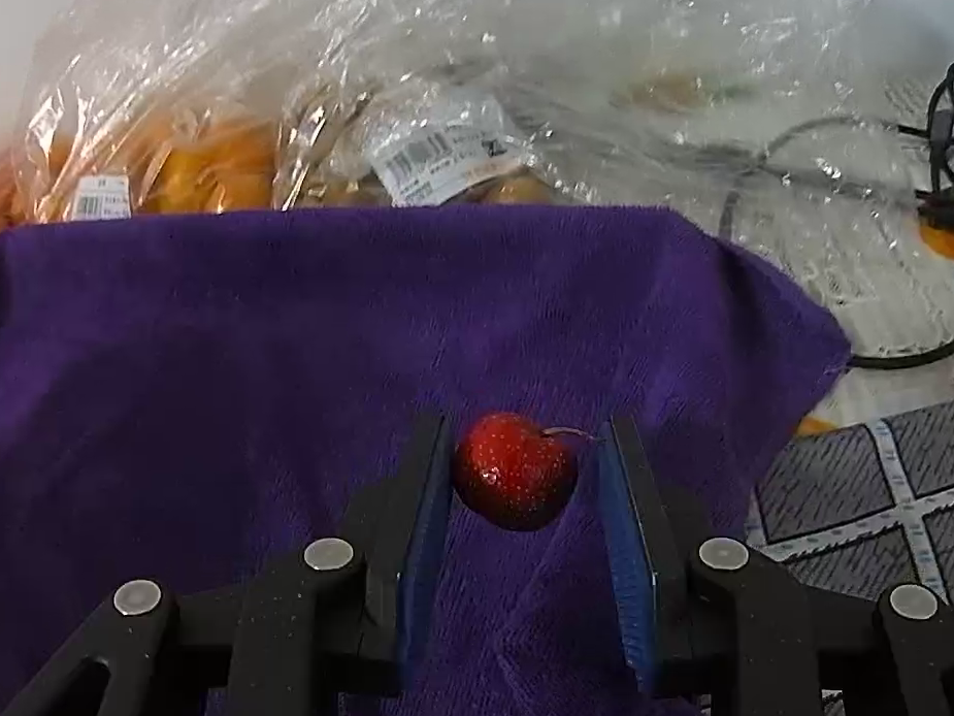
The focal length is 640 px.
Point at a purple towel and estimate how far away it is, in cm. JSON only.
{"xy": [171, 400], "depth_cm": 19.8}
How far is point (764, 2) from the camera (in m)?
0.232
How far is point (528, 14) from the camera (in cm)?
24.3
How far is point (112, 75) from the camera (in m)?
0.273
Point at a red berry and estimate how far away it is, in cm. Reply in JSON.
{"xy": [515, 475], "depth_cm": 10.9}
